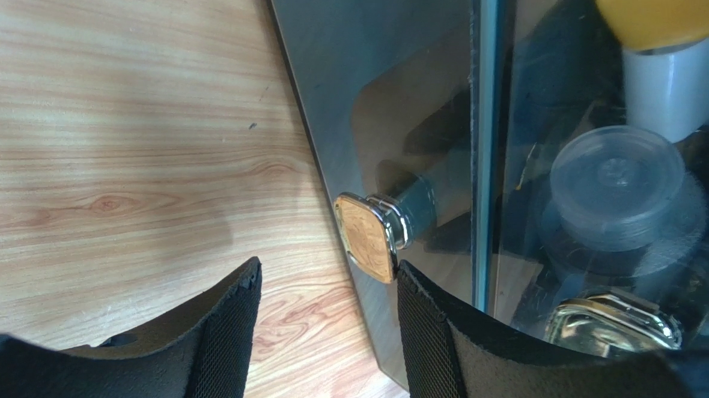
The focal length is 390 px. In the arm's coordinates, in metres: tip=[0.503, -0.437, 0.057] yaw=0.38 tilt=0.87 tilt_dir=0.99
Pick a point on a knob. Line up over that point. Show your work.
Knob: at (366, 236)
Where the gripper would land: (270, 236)
Gap right in the image ~ 0.013 m
Gap up in the image ~ 0.011 m
Image right, in the arm's axes = (cos(yaw), sin(yaw)) = (cos(0.38), sin(0.38)) = (0.929, 0.371)
Image up, in the arm's axes = (-sin(yaw), cos(yaw)) = (-0.371, 0.929)
Move = gap right * image right + gap up * image up = 0.013 * (0.929, 0.371) + 0.011 * (-0.371, 0.929) = (0.008, 0.015) m
Target = tip + move = (0.503, -0.437) + (0.008, 0.015) = (0.511, -0.422) m
Distance to move = sqrt(0.008**2 + 0.015**2) = 0.017 m
Lined up to begin with (within 0.02 m)? 0.017 < 0.02, so yes
